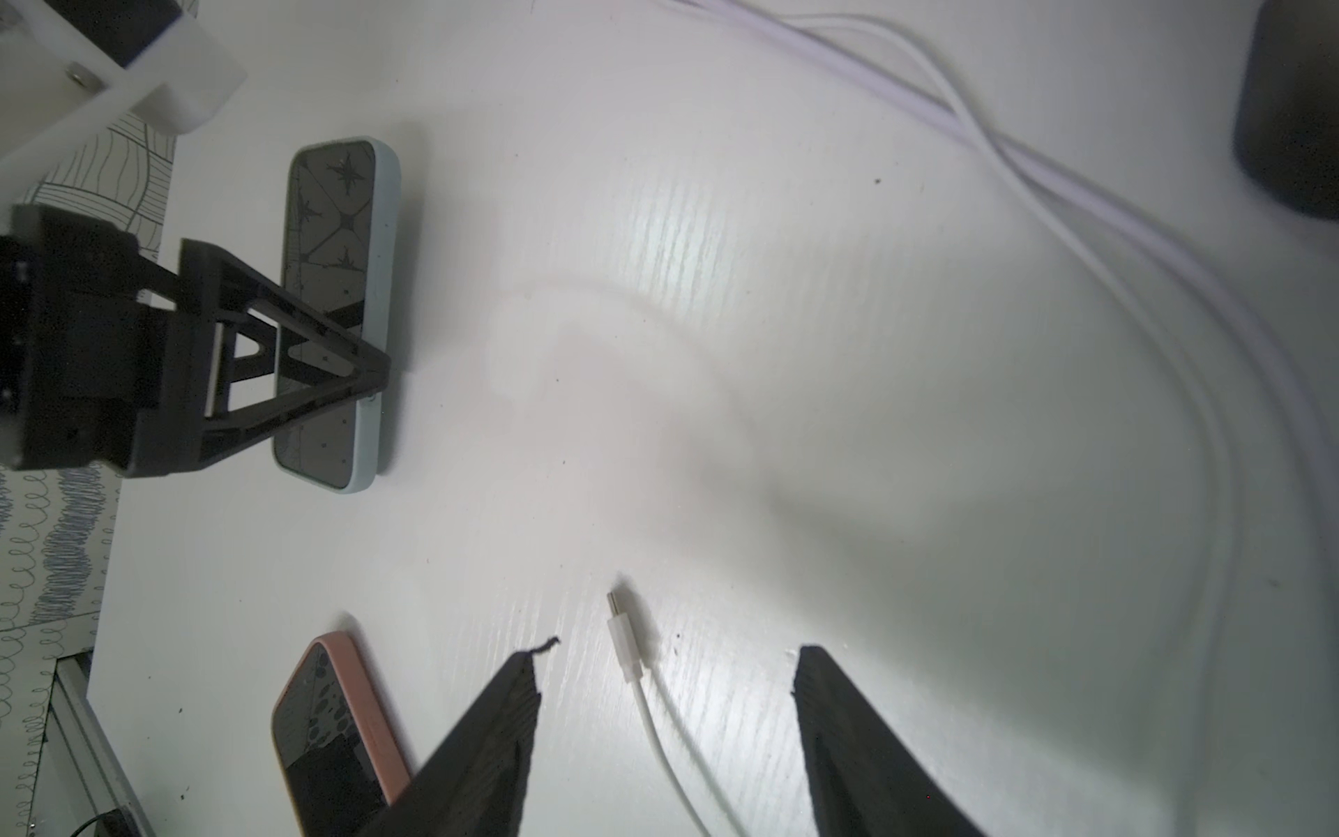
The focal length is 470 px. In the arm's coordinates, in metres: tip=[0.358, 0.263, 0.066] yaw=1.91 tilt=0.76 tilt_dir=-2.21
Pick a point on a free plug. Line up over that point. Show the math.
Free plug: pixel (622, 636)
Going straight down, the gripper lands at: (746, 620)
Offset right in the image ≈ -0.039 m
Offset up in the image ≈ -0.008 m
Image right, in the arm's axes = (cos(yaw), sin(yaw)) = (cos(1.91), sin(1.91)) = (-0.333, 0.943)
Image up, in the arm's axes = (-sin(yaw), cos(yaw)) = (-0.943, -0.333)
Move = offset right · image right + offset up · image up = -0.039 · (-0.333, 0.943) + (-0.008) · (-0.943, -0.333) = (0.021, -0.034) m
New position = tip + move = (0.358, 0.263) + (0.021, -0.034) = (0.379, 0.229) m
Distance to move = √(0.021² + (-0.034)²) = 0.040 m
Lined up before moving (within 0.02 m)? 0.040 ≥ 0.02, so no
